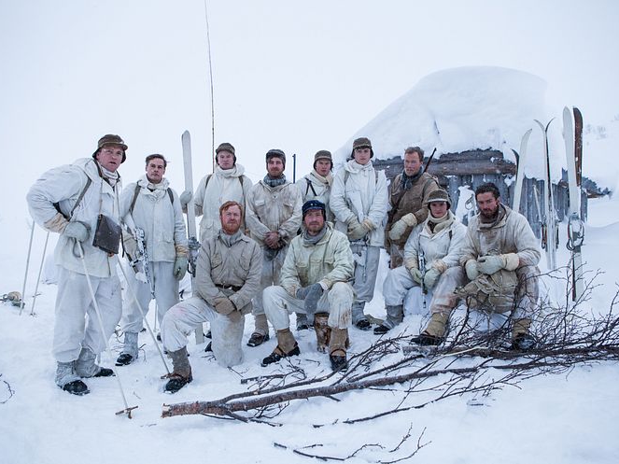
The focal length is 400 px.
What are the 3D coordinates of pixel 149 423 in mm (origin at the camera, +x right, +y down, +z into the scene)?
(-1101, 1321, 2765)

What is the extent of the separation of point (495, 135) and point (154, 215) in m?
6.07

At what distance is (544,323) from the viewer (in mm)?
3341

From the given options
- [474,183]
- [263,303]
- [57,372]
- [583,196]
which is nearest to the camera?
[57,372]

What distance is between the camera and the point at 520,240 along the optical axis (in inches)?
153

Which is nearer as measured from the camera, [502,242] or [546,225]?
[502,242]

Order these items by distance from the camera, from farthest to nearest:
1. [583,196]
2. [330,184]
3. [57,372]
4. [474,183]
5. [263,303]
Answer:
[583,196] > [474,183] > [330,184] > [263,303] > [57,372]

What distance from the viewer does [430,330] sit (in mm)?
3739

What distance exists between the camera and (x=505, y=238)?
3.98 metres

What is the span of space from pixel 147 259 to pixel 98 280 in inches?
30.1

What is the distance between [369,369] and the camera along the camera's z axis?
10.9ft

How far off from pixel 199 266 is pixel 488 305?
2838 mm

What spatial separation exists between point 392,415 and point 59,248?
3100 mm

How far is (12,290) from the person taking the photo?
7943 millimetres

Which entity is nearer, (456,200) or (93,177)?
(93,177)

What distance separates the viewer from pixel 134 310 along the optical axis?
171 inches

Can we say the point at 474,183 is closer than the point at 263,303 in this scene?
No

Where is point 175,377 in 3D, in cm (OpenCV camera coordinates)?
(-119, 129, 355)

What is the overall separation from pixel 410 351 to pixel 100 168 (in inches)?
129

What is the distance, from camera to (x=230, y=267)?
4120 mm

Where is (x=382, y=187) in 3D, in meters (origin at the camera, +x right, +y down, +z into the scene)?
(0.93, -0.57, 5.10)

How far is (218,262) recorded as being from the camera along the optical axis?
162 inches

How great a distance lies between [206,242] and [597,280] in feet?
18.2
